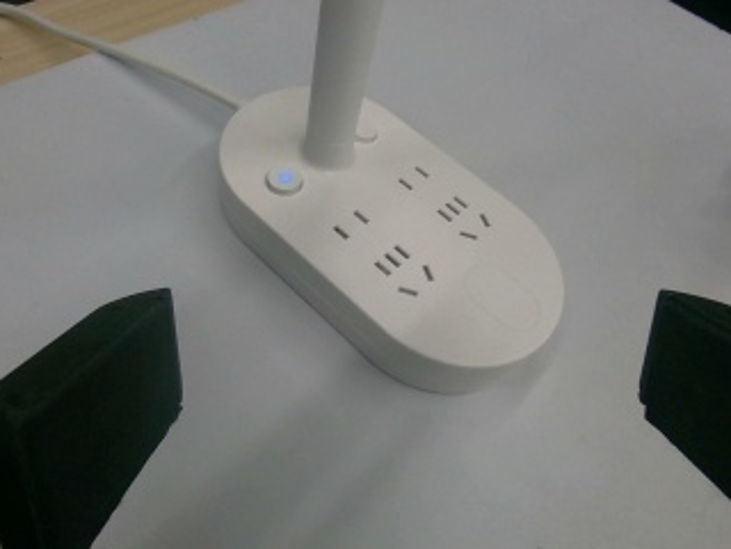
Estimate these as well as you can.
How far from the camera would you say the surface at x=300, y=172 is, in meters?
It's 0.225 meters away.
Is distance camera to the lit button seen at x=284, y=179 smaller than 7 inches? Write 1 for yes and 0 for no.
0
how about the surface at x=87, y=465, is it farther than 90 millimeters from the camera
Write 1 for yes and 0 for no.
0
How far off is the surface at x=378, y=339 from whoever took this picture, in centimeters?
Roughly 19.9 centimeters.
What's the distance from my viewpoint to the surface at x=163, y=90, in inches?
Approximately 11.0 inches.
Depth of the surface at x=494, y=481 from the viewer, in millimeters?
Roughly 197 millimeters.
